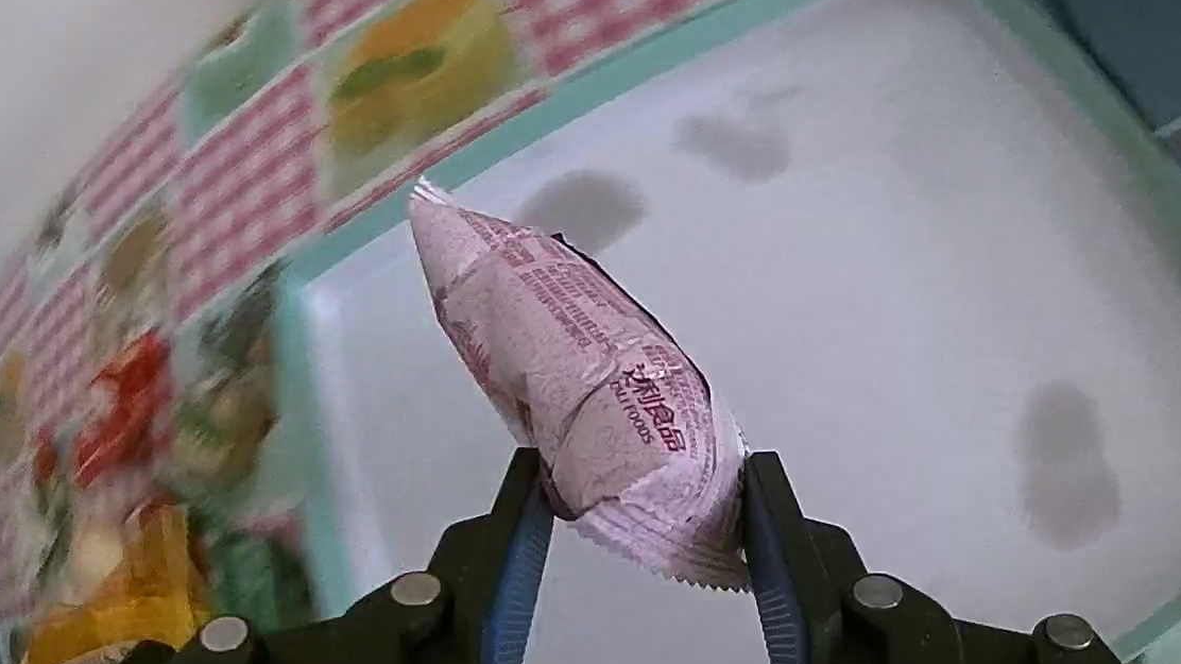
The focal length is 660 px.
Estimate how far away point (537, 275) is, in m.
0.111
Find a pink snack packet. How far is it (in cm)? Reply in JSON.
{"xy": [640, 449], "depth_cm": 9.2}
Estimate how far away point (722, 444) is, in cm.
10.2
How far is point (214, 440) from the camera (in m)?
0.235
